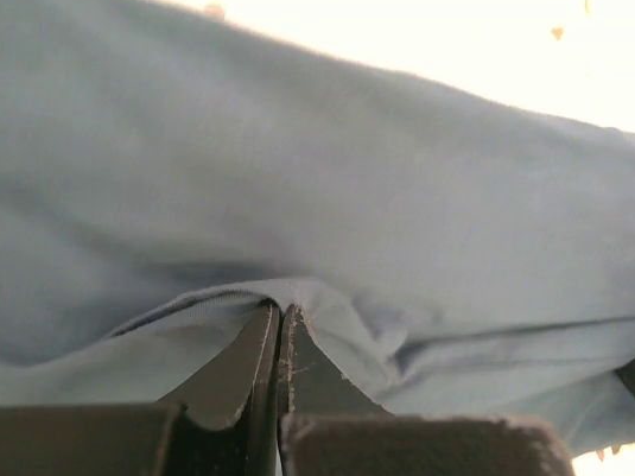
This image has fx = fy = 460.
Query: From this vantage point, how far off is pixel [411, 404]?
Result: It's about 244 mm away.
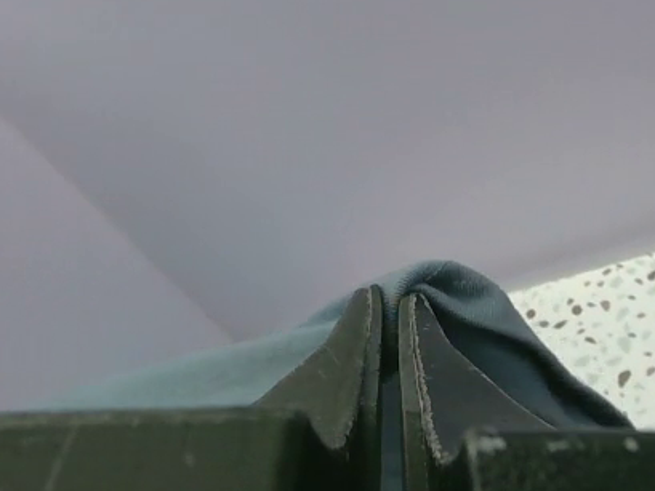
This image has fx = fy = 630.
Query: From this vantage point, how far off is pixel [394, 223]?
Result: It's about 966 mm away.
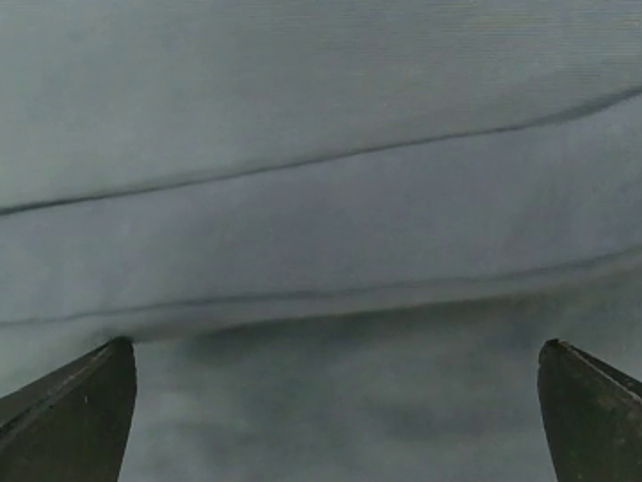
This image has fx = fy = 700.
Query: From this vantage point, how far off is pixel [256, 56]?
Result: It's about 150 mm away.
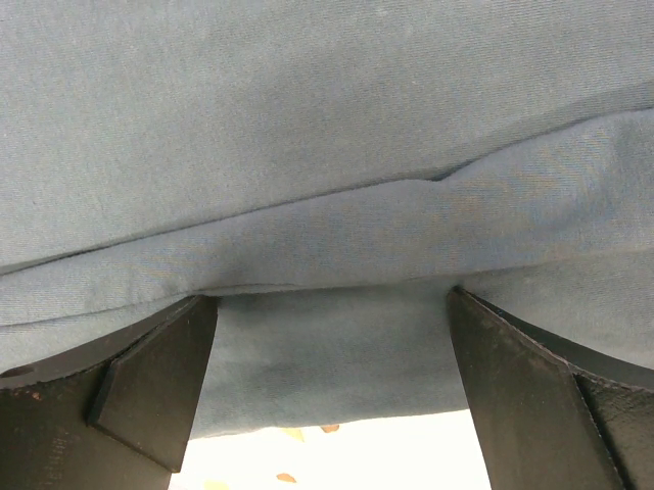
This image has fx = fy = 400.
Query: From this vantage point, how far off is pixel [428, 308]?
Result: It's about 151 mm away.
